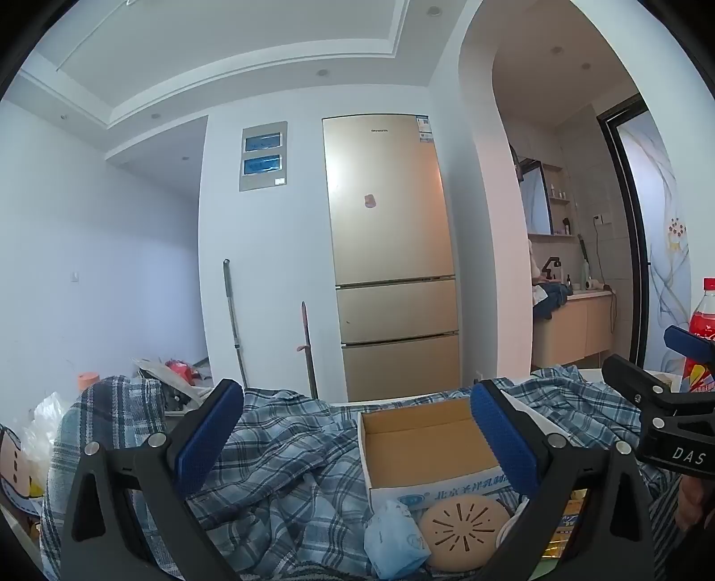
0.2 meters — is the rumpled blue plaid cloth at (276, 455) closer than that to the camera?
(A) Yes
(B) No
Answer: (B) No
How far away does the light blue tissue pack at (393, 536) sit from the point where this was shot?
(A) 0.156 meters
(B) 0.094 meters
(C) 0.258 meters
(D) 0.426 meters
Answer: (A) 0.156 meters
